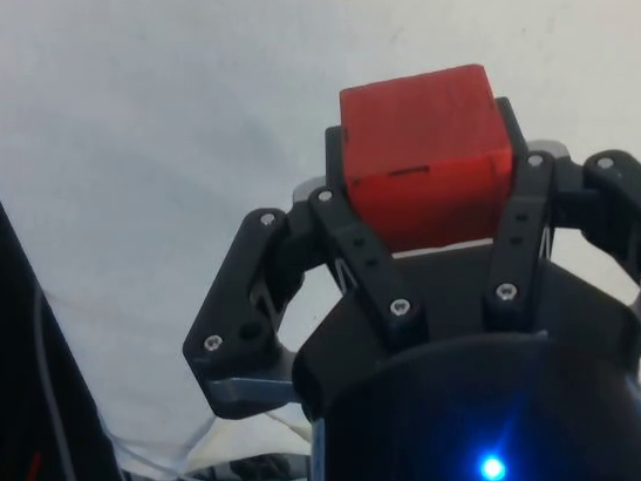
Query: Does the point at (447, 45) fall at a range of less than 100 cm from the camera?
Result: Yes
